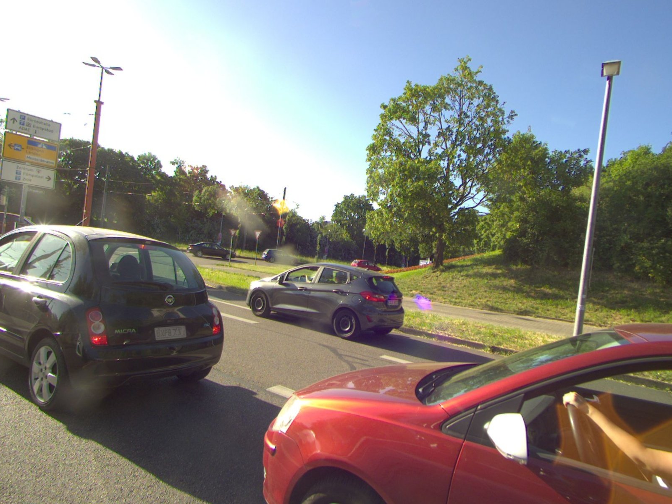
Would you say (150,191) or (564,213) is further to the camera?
(150,191)

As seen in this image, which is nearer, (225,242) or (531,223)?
(531,223)

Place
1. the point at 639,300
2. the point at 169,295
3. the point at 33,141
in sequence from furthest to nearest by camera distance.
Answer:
the point at 33,141 → the point at 639,300 → the point at 169,295

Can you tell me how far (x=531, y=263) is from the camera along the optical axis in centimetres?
2112

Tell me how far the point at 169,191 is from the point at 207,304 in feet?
246

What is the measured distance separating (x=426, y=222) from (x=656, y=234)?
32.2 ft

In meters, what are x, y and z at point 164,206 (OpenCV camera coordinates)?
(-29.72, -7.51, 71.79)

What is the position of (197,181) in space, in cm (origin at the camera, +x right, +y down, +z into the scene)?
(-2478, -1212, 7414)

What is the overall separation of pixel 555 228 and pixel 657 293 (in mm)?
4925

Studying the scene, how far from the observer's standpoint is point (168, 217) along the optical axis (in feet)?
242

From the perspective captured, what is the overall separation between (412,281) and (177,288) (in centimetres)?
2054

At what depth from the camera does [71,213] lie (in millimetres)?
62822

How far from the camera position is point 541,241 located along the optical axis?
2096 cm

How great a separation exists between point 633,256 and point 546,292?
13.1 feet

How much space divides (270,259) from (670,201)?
3497 centimetres

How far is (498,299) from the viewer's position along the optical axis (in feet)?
58.8

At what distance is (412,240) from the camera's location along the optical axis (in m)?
41.2

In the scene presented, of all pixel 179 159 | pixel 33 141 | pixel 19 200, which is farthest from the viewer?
pixel 179 159

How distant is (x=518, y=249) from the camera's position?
73.1 feet

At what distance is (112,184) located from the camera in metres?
62.1

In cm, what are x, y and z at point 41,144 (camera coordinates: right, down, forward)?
(-1449, -506, 2044)

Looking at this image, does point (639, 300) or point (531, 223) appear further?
point (531, 223)

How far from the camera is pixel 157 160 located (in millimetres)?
73967
